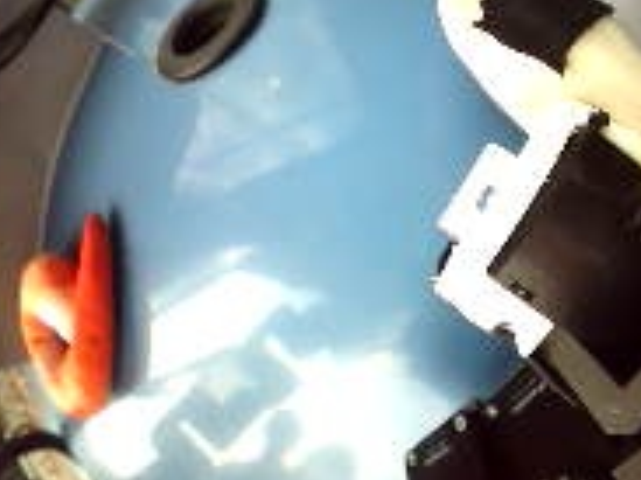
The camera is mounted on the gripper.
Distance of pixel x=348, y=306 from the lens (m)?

Roughly 0.099 metres from the viewpoint.

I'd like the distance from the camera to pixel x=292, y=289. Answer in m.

I'd estimate 0.106 metres.

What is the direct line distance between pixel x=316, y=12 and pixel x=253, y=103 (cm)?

Straight line: 5.6 centimetres.

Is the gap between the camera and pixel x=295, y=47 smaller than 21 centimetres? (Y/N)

Y

